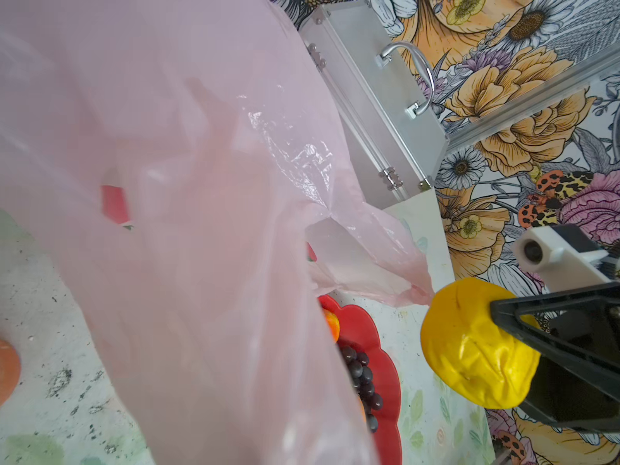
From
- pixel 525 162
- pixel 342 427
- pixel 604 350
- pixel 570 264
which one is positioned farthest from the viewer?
pixel 525 162

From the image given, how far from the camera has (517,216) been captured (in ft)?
2.18

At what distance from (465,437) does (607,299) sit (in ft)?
1.72

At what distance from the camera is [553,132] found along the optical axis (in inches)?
24.67

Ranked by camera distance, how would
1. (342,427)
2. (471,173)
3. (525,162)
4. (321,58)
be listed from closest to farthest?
(342,427)
(321,58)
(525,162)
(471,173)

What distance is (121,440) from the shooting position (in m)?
0.22

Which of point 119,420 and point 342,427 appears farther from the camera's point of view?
point 119,420

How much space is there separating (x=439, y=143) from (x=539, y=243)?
0.23 metres

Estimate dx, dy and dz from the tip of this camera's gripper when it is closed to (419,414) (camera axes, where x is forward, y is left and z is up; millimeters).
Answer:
(370, -193, -246)

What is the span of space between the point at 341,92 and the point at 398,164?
0.384 ft

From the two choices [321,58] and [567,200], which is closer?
[321,58]

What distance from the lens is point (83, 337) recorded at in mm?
221

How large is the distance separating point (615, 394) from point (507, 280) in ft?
2.01

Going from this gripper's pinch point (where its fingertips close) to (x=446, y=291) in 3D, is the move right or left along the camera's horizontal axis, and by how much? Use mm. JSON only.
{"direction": "right", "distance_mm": 109}

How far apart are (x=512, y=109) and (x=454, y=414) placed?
0.69m

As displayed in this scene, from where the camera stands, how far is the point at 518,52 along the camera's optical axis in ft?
1.78

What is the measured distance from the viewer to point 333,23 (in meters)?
0.30

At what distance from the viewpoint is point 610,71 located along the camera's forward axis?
55.9cm

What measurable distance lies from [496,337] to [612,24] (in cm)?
71.4

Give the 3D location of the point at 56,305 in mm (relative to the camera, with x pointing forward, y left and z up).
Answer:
(215, 211, -57)

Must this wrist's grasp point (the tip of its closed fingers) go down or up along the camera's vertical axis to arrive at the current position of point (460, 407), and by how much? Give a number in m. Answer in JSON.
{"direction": "down", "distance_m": 0.285}

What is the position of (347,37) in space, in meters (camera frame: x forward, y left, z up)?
(0.318, -0.047, 0.228)

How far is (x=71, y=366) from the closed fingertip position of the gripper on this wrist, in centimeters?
23.1

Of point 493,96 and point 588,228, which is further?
point 493,96

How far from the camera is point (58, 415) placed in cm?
20.2

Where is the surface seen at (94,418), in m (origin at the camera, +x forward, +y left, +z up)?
(0.214, 0.176, -0.142)

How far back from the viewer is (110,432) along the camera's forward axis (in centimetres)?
21.8
